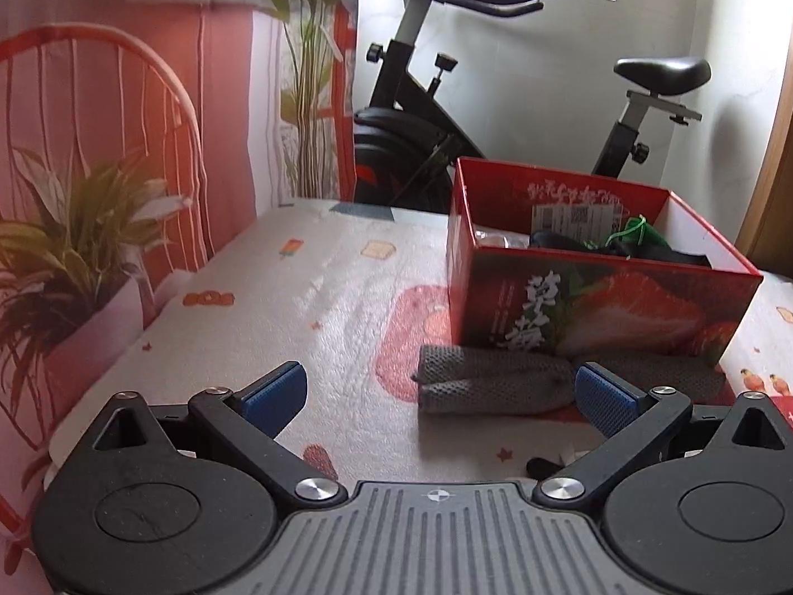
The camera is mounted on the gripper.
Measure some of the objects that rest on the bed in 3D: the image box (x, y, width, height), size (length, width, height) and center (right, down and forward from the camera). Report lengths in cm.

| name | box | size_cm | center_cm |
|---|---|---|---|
| gray rolled towel | [413, 345, 163, 70] | [13.8, 5.2, 3.9] | [8.4, 7.6, 34.1] |

